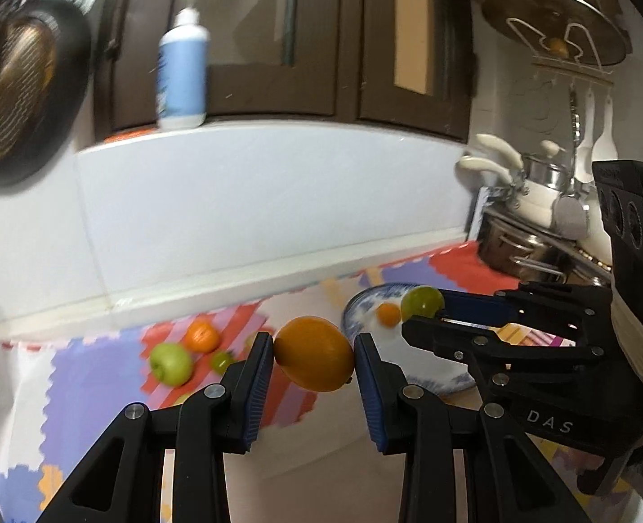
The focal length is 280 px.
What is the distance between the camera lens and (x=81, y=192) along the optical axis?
216 mm

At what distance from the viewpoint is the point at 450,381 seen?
269 millimetres

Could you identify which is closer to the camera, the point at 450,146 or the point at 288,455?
the point at 288,455

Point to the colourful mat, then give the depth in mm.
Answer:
(104,369), 241 mm

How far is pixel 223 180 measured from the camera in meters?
0.305

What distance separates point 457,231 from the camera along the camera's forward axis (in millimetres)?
595

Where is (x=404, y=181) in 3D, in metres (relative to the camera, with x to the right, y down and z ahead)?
(0.142, -0.138, 0.446)

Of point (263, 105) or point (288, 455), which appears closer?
point (288, 455)

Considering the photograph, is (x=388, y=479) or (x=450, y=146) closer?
(x=388, y=479)

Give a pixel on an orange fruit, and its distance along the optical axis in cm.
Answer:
(314, 353), 10.8 cm

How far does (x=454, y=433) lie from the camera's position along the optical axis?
60mm

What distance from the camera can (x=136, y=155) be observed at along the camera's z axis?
0.237m

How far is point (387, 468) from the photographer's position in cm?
18.9

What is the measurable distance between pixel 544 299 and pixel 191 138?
0.348 meters

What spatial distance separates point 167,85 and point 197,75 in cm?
3.6

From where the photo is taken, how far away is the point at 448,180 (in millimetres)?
506

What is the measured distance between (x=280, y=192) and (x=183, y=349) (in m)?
0.225

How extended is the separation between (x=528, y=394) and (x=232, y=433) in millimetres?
99

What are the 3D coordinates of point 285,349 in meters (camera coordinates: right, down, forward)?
(-0.015, 0.037, 0.111)
